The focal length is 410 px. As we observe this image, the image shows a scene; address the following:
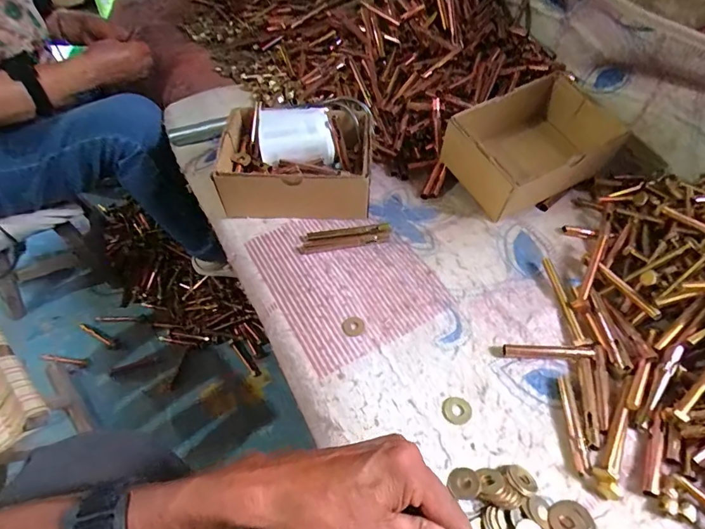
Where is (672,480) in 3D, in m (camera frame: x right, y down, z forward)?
(0.258, 0.174, 0.332)

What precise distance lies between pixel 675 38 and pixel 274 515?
642 mm

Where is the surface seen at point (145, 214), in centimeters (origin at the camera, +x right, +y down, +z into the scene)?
(-53.9, -13.1, 107.3)

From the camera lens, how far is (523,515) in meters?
0.313

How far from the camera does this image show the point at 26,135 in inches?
25.38

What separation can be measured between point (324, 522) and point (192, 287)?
90.4 centimetres

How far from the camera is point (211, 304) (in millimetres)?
994

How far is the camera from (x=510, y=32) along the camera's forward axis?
0.651 metres

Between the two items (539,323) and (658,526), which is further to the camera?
(539,323)

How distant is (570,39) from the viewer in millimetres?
653

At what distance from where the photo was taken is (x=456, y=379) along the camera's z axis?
0.396 meters

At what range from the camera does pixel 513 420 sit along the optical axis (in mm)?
370

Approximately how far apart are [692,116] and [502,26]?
0.302m

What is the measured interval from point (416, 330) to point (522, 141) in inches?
13.20

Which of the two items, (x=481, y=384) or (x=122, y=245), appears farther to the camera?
(x=122, y=245)

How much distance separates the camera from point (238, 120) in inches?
21.00

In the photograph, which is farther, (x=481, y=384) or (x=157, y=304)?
(x=157, y=304)

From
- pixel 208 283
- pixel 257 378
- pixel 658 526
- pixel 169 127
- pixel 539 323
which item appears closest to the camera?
pixel 658 526

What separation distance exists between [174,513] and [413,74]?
60.2 cm

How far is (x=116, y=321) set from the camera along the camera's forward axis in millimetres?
1002

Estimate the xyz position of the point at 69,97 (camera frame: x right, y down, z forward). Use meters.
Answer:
(-0.471, -0.278, 0.686)

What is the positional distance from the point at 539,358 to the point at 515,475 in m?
0.120

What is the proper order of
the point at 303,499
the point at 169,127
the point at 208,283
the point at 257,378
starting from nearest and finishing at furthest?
the point at 303,499 < the point at 169,127 < the point at 257,378 < the point at 208,283
